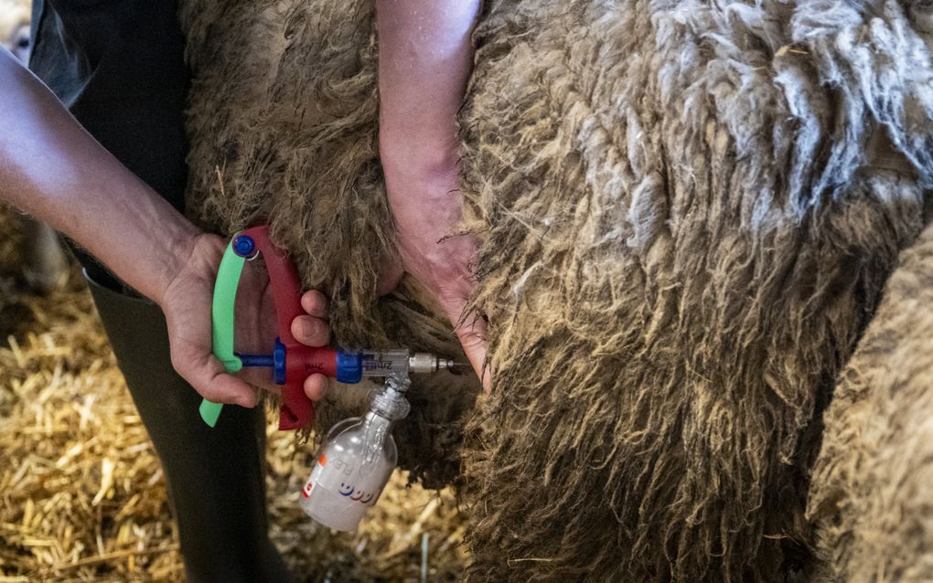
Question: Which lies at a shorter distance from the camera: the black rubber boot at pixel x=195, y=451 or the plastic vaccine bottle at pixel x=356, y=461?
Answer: plastic vaccine bottle

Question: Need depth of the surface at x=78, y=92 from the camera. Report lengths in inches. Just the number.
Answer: 35.2

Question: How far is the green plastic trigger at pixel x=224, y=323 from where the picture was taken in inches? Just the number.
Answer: 32.9

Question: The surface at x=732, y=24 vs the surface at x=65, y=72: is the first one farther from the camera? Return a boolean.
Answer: false

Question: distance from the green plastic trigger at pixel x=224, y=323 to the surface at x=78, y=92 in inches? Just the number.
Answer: 7.9

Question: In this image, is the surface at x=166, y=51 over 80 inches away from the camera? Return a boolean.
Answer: false

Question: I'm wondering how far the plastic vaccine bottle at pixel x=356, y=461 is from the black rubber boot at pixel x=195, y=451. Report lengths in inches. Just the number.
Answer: 8.4

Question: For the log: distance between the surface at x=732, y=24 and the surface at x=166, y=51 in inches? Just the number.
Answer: 16.1

